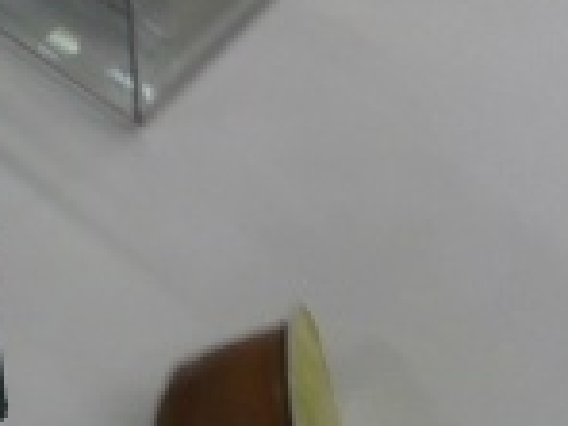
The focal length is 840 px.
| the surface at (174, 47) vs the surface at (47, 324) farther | surface at (174, 47) |
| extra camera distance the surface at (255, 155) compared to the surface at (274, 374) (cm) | 7.5 |
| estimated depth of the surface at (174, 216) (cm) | 21.7 |
